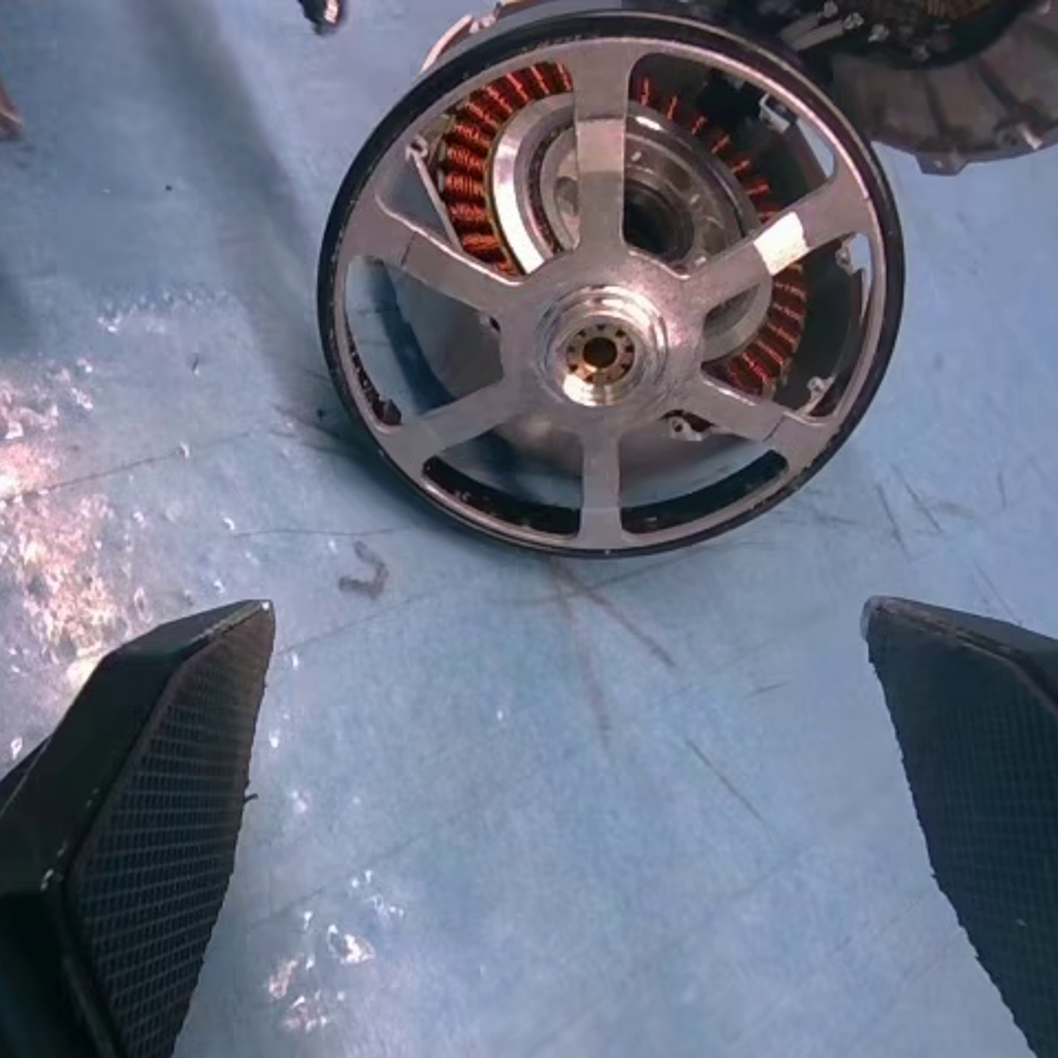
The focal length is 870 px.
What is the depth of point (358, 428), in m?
0.16
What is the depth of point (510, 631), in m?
0.16
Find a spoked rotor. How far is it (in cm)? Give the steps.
Location: (609, 274)
Edges: (426, 495), (798, 70)
Size in pixels = sqrt((798 - 426)^2 + (495 - 70)^2) = 565 px
True size: about 8.4 cm
Distance from the camera = focal length * true size / size in pixels = 870 * 8.4 / 565 = 12.9 cm
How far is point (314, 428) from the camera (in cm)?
15.6
